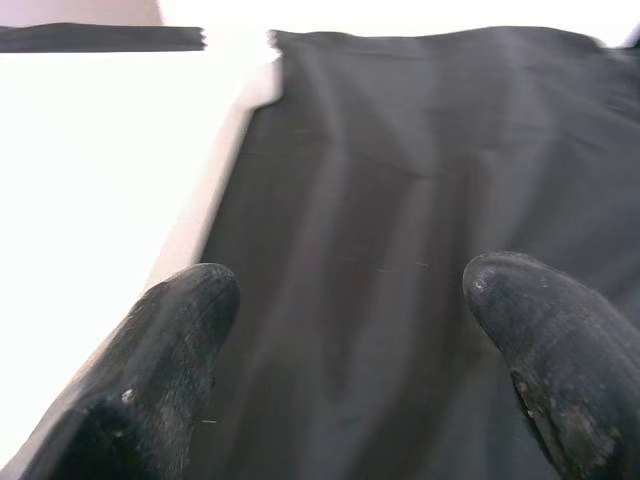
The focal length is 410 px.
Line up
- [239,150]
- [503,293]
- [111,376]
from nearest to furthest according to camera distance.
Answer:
1. [111,376]
2. [503,293]
3. [239,150]

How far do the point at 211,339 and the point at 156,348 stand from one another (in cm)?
1.9

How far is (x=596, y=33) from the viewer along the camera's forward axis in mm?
290

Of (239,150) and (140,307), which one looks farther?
(239,150)

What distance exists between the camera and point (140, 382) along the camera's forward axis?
0.194 feet

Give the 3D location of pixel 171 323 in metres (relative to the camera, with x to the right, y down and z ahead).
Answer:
(-0.026, 0.015, 0.069)

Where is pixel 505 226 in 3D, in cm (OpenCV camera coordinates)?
(7.8, -0.4, 17.0)

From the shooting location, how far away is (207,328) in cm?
7.9

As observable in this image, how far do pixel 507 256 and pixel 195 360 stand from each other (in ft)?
0.23

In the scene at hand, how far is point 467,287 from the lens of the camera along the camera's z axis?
0.10 m

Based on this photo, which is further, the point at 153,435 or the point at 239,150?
the point at 239,150

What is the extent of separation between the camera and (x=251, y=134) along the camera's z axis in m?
0.25

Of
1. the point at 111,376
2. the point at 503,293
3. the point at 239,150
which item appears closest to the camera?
the point at 111,376

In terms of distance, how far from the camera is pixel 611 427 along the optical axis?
2.31 inches

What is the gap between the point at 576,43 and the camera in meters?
0.29

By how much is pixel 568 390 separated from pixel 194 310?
66mm

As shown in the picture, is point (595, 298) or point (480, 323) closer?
point (595, 298)

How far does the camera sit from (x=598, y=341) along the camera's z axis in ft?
0.21

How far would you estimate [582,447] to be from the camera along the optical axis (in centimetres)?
6.3

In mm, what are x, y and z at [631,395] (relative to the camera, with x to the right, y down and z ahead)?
(44, 23, 57)

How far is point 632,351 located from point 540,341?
14 mm
